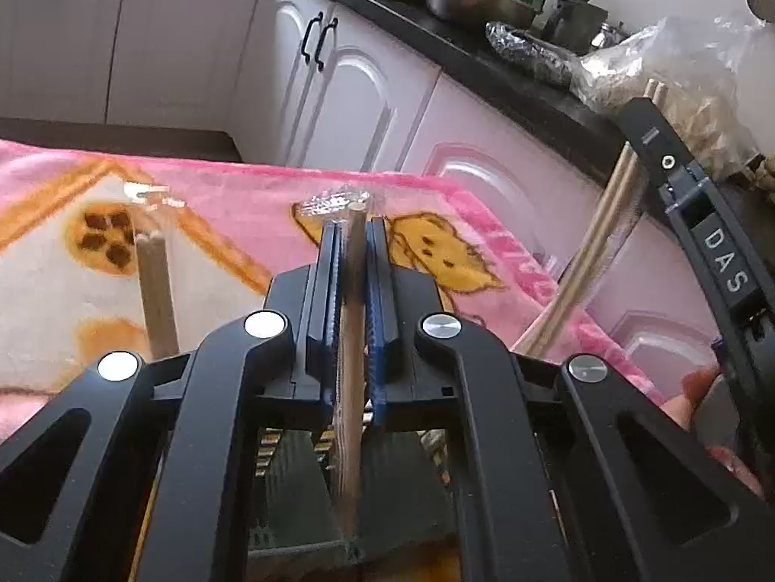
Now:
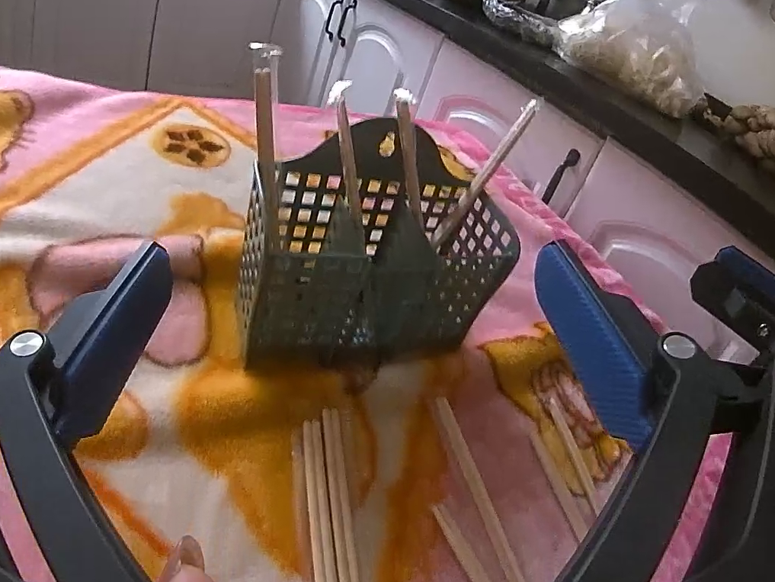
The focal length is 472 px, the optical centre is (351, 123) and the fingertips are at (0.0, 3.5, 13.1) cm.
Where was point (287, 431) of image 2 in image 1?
out of view
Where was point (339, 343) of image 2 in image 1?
[304, 555]
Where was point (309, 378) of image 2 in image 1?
out of view
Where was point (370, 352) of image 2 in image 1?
[347, 567]
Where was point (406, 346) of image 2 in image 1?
[395, 551]
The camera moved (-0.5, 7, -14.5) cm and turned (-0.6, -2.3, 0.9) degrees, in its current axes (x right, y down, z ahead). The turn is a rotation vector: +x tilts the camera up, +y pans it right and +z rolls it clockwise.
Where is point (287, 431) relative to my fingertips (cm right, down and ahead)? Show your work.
Same point in image 1: out of view, so can't triangulate
Estimated depth ≈ 24.3 cm
Right of the camera ≈ -3.9 cm
Down from the camera ≈ 18.9 cm
From the fingertips = (right, down, depth) - fingertips = (-3.9, 18.9, 24.3) - (0.0, 3.5, 13.1) = (-3.9, 15.4, 11.2) cm
Would closing now pinch that exact spot? no
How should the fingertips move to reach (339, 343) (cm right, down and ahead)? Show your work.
Same point in image 1: (304, 555)
Lens distortion: too large to triangulate
Estimated depth ≈ 30.0 cm
Right of the camera ≈ -0.8 cm
Down from the camera ≈ 15.2 cm
From the fingertips = (right, down, depth) - fingertips = (-0.8, 15.2, 30.0) - (0.0, 3.5, 13.1) = (-0.8, 11.7, 16.9) cm
Would closing now pinch that exact spot? no
